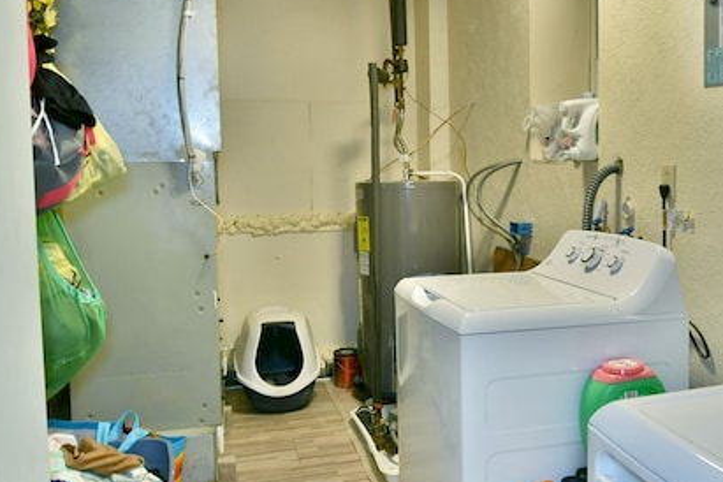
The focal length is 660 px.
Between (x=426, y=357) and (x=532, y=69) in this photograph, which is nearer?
(x=426, y=357)

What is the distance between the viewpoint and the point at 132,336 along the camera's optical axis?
2.41 meters

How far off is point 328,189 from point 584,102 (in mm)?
1859

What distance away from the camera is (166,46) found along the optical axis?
2319mm

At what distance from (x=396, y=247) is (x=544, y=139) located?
37.5 inches

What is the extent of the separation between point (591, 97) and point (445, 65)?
1.40 m

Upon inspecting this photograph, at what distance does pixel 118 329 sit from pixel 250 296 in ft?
4.99

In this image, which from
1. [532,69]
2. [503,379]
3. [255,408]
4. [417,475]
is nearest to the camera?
[503,379]

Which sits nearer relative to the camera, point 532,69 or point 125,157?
point 125,157

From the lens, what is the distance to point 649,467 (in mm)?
939

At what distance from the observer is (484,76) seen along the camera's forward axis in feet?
10.7

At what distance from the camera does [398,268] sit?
3309 millimetres

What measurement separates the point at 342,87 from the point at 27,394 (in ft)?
9.89

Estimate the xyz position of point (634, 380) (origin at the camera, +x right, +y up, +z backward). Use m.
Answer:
(0.65, -0.33, -1.54)

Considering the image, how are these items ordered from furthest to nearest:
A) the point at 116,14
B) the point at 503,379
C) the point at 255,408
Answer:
the point at 255,408, the point at 116,14, the point at 503,379

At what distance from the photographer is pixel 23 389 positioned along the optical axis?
1118mm

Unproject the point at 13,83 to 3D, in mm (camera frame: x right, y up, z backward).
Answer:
(-546, 250, -1095)

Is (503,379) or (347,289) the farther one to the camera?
(347,289)

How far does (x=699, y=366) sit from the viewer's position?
1.88 meters

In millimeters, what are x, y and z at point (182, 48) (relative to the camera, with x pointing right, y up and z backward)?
(-605, 657, -2300)

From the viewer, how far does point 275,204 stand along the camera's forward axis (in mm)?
3883

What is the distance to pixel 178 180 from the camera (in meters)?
2.38

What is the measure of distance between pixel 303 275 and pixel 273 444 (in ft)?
3.74
